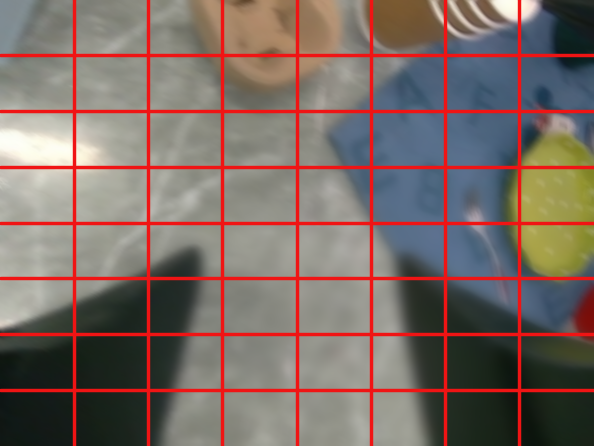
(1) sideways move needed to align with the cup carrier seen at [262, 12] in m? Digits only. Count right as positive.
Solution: -0.042
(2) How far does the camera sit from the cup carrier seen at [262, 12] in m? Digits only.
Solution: 0.360
